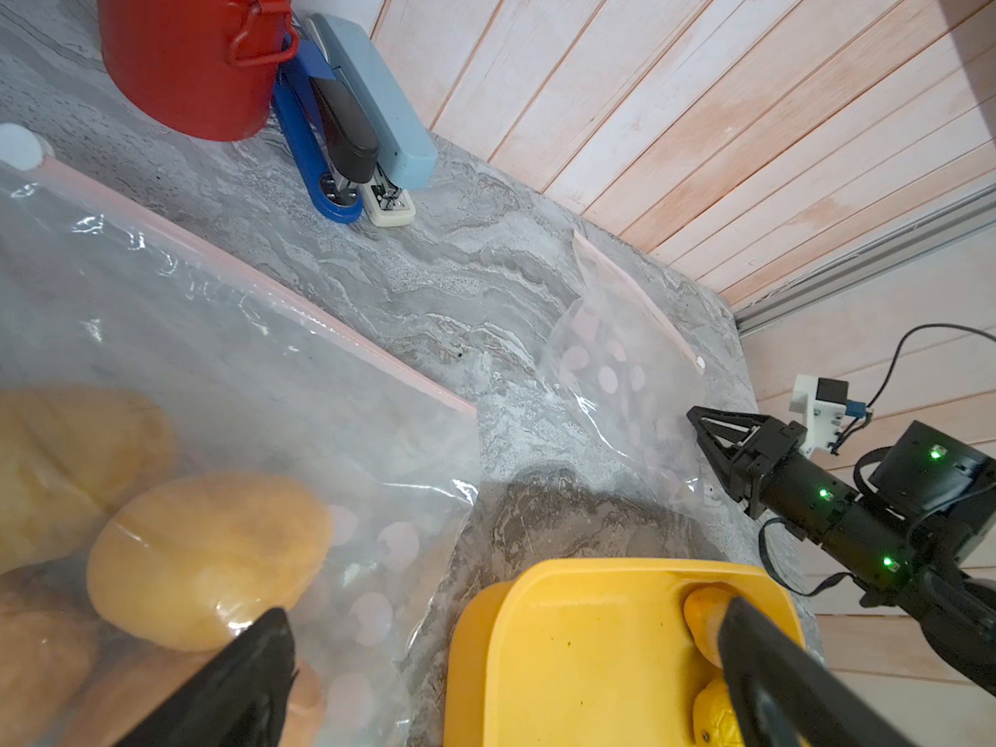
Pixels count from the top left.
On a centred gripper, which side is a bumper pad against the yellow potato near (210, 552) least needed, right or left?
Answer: Right
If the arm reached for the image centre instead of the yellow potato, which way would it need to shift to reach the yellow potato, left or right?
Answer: Left
